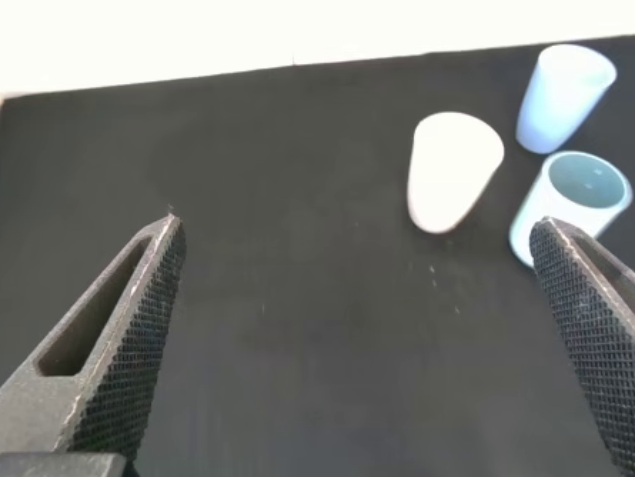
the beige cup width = 7 centimetres.
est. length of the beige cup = 11 centimetres.
